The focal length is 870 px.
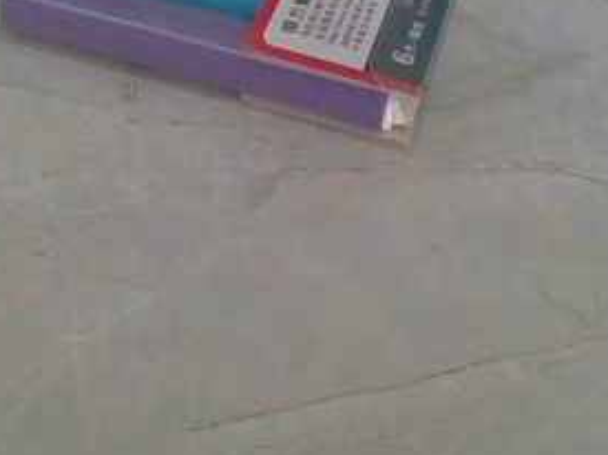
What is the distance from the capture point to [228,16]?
0.188m

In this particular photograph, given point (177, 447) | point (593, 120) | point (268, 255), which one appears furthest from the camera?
point (593, 120)

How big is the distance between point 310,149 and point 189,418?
0.211 feet

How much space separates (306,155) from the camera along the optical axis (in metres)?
0.186

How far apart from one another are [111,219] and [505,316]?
0.079m

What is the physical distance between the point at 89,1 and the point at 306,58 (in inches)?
2.08

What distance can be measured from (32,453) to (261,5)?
10.3 centimetres

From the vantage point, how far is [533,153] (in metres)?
0.190

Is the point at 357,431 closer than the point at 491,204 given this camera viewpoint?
Yes

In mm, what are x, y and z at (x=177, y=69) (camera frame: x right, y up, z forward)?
(-28, 36, 192)

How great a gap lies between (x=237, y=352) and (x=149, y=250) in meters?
0.028

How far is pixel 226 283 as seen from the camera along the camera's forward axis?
16.8 centimetres

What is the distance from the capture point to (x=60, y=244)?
0.559 ft

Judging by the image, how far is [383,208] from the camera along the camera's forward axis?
0.180 m

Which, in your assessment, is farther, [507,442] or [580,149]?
[580,149]

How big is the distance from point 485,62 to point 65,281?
10.8cm

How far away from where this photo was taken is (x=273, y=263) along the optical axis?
0.171 meters

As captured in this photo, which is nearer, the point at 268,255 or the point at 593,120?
the point at 268,255

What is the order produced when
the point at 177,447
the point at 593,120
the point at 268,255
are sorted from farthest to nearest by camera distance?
the point at 593,120 > the point at 268,255 > the point at 177,447

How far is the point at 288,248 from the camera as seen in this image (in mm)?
173

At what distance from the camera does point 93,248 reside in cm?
17.0

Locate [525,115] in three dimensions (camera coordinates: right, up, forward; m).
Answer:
(0.049, 0.025, 0.196)

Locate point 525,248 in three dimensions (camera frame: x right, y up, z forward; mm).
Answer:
(44, -4, 176)
